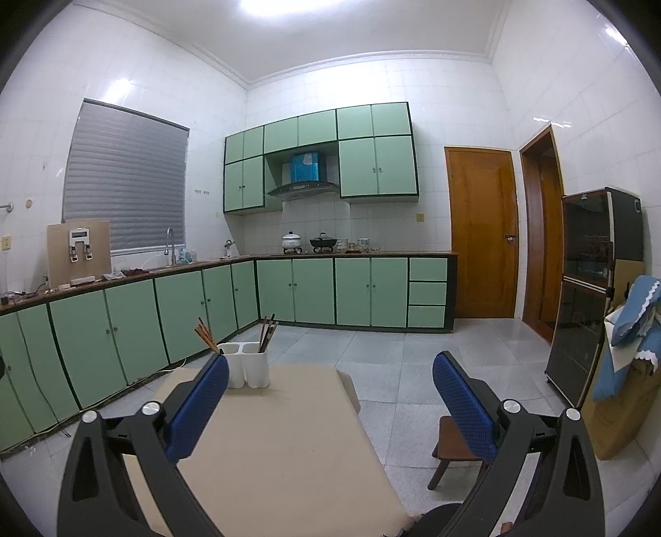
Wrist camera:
Query: Between the small brown wooden stool near 458,450 and the spot at pixel 239,355, how far is it, in metres?
Result: 0.79 metres
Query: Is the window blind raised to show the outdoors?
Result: No, it is lowered.
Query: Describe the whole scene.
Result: A room with white tiled walls has green cabinets with a dark countertop running along two sides, with a range hood above a stove that holds pots. A beige-topped table in front holds white containers of chopsticks or similar sticks, and a small brown stool stands nearby. Brown wooden doors and a tall black cabinet are on the right, and two dark gripper fingers with blue pads reach in from the bottom.
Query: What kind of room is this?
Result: A kitchen
Query: Distance, the spot at pixel 426,161 to the spot at pixel 528,159, in metres?
Result: 1.31 metres
Query: Which has the larger depth value, the spot at pixel 239,355 or the spot at pixel 426,161?
Result: The spot at pixel 426,161
